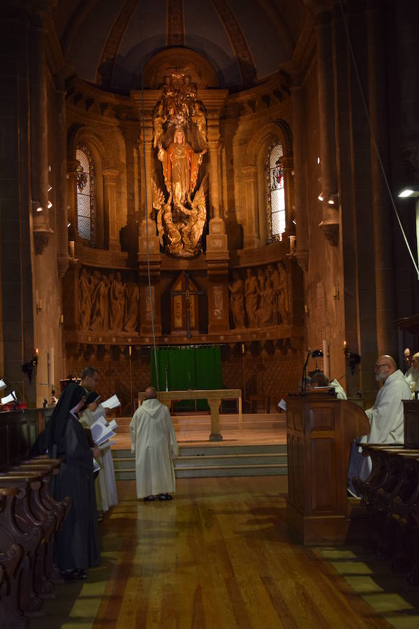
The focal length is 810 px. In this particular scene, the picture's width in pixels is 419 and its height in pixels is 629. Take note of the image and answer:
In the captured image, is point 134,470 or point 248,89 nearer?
point 134,470

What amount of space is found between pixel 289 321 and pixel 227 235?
363cm

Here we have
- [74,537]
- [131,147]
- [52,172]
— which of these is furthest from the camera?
[131,147]

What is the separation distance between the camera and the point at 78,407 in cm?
662

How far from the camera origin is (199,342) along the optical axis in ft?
75.3

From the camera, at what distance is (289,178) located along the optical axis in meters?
22.5

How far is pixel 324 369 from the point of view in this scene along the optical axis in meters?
18.5

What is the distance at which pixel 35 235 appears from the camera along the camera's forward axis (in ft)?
56.2

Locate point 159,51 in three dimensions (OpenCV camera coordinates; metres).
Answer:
(-1.50, -7.90, 24.39)

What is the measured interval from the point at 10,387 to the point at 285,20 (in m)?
13.2

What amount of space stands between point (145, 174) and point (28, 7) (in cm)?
715

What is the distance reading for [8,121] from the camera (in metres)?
16.7

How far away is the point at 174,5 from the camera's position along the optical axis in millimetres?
24328

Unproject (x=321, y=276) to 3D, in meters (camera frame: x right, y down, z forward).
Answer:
(2.64, -0.90, 19.11)

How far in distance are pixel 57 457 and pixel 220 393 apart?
9.47m

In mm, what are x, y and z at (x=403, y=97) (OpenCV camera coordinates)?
(3523, -3927, 14695)

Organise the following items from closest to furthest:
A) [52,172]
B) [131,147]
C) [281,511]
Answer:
1. [281,511]
2. [52,172]
3. [131,147]

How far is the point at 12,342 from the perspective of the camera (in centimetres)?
1628

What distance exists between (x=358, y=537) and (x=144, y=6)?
20.3 m

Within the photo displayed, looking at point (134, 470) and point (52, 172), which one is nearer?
point (134, 470)

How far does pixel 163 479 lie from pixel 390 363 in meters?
4.17

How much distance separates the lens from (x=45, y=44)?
18.5 metres

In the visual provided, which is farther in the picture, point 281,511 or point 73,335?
point 73,335
